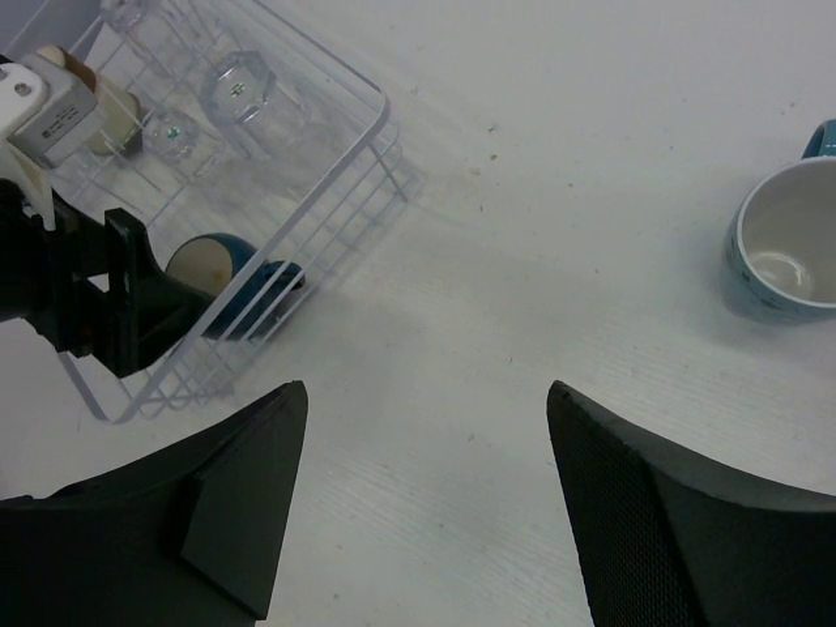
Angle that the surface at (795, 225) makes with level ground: 90 deg
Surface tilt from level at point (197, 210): 1 deg
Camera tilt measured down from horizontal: 66 deg
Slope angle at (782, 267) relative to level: 4 deg
